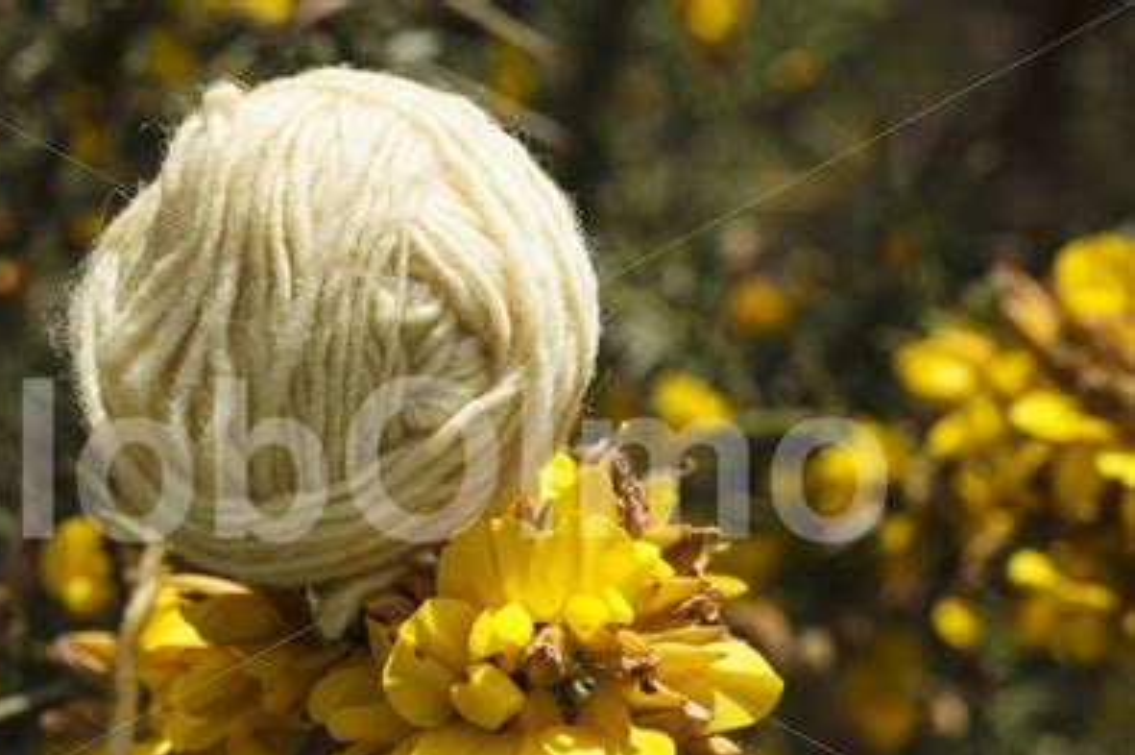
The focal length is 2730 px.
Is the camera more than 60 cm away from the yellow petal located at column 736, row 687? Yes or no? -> no
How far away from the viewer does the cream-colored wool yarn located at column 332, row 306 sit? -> about 29.2 cm
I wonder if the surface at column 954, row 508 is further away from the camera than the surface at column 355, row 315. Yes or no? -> yes
